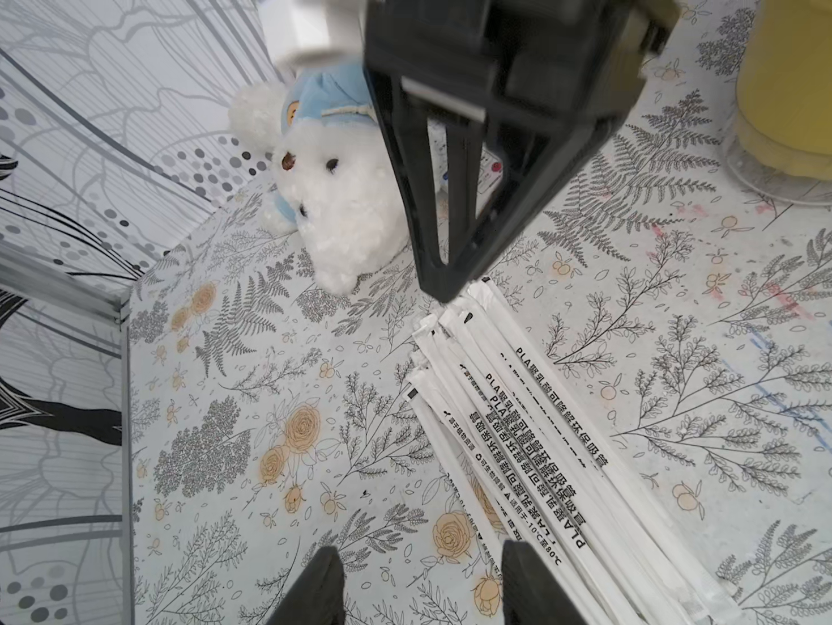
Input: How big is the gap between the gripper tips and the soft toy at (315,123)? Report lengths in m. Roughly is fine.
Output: 0.31
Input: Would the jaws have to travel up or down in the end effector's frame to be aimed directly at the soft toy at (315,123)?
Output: up
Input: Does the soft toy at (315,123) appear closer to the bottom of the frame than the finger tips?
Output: no
